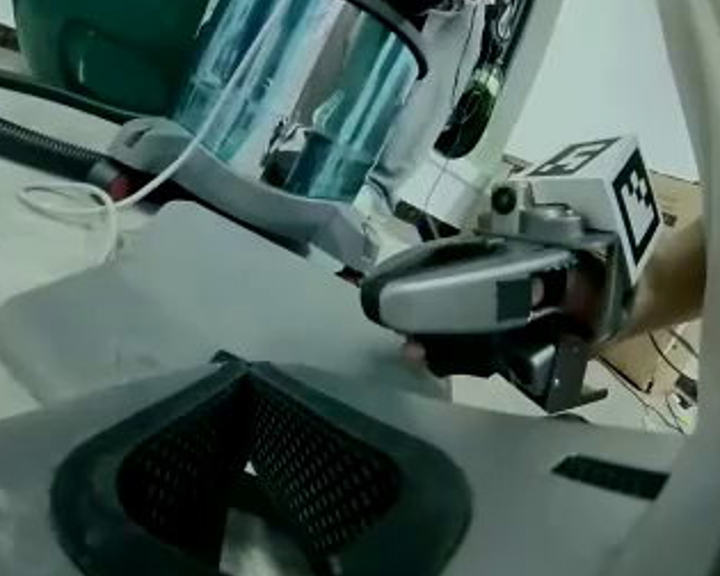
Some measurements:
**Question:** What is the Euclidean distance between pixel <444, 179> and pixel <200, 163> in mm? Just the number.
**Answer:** 1623

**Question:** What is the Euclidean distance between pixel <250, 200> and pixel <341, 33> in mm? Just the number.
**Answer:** 207

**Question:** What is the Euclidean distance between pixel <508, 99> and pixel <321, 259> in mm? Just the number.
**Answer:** 1938

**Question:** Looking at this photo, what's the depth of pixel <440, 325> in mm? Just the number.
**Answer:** 175

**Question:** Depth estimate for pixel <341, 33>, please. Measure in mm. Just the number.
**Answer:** 303

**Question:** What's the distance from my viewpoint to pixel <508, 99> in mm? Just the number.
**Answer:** 1806

